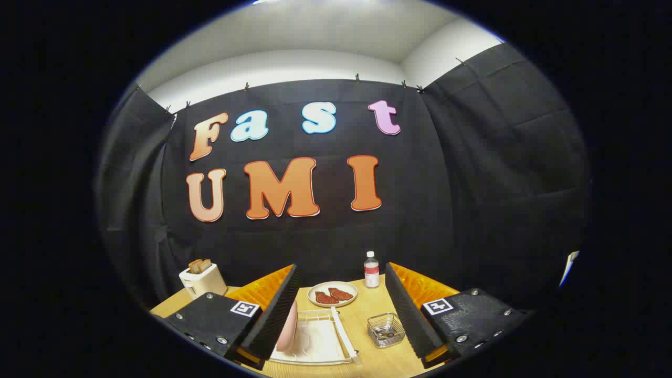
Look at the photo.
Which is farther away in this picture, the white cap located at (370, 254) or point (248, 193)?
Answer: Point (248, 193) lies farther out.
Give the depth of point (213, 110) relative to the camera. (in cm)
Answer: It's about 70.2 cm away.
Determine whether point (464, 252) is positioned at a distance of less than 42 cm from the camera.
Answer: No.
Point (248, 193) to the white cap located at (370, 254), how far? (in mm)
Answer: Roughly 602 mm.
